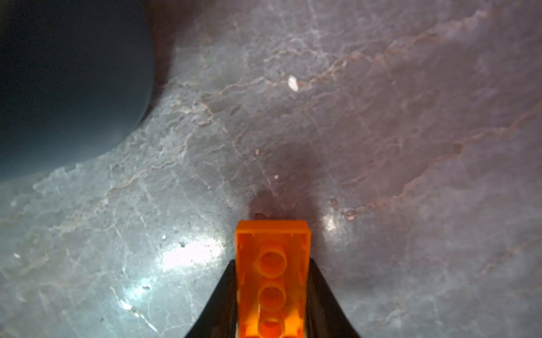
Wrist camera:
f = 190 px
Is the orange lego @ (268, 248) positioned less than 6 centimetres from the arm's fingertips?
yes
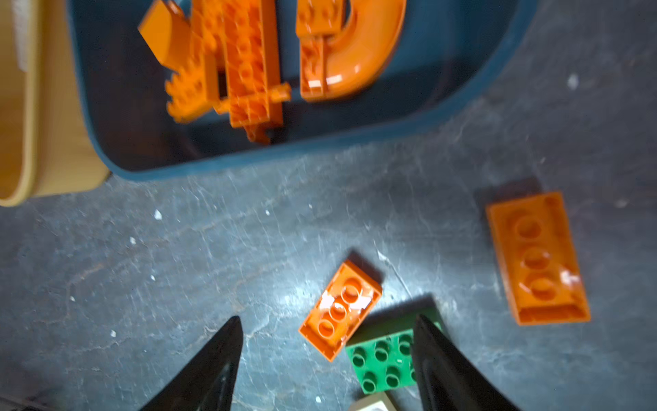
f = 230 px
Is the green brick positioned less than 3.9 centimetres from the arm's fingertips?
no
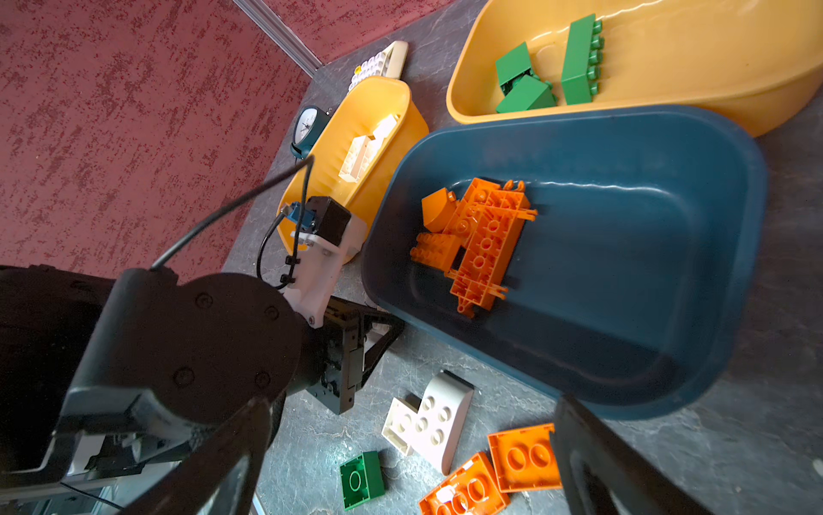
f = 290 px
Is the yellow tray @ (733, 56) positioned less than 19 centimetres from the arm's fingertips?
no
